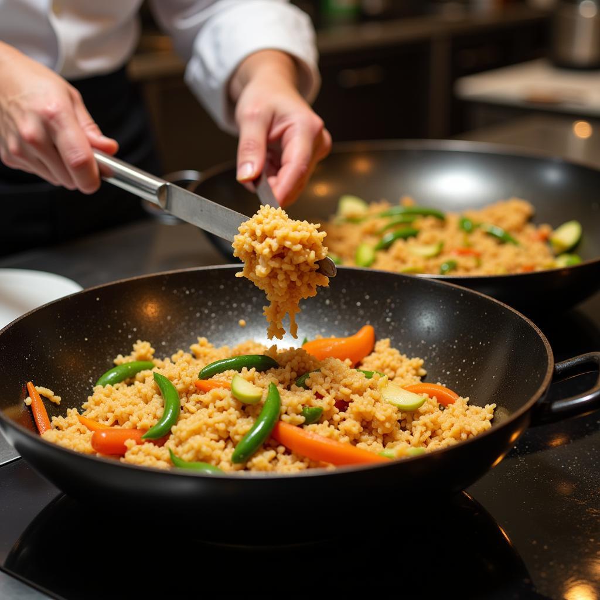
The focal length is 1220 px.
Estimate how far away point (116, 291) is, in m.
0.976
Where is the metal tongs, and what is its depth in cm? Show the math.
Location: (187, 200)
Edge pixels: (94, 155), (334, 265)
Apparent size = sqrt((334 - 94)^2 + (265 - 155)^2) = 264 px
Actual size: about 21.5 cm
Depth = focal length * actual size / apparent size = 1220 * 21.5 / 264 = 99.4 cm
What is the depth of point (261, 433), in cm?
81.2
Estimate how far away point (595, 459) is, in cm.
89.8
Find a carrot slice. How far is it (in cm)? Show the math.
Location: (322, 447)
Edge pixels: (272, 431), (388, 461)
Apparent size = sqrt((388 - 272)^2 + (461 - 431)^2) = 120 px
Actual size: about 8.0 cm
Depth = focal length * actual size / apparent size = 1220 * 8.0 / 120 = 81.3 cm
